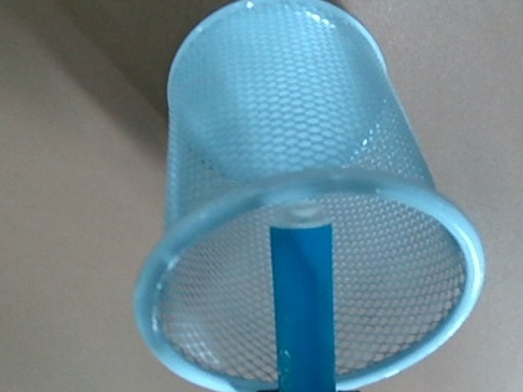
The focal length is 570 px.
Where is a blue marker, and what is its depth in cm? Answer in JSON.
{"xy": [302, 345], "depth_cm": 13.3}
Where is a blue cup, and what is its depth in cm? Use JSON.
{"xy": [298, 124], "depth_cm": 12.8}
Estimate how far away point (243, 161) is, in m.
0.122
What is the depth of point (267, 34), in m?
0.161
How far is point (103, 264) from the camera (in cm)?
24.9
